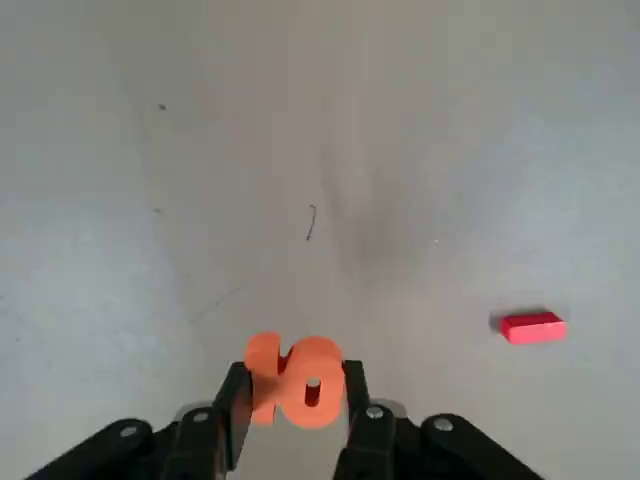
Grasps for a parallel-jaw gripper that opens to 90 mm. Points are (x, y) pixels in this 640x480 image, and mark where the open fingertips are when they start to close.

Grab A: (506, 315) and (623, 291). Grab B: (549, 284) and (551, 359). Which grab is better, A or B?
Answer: B

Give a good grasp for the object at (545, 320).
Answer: [[530, 299], [530, 351]]

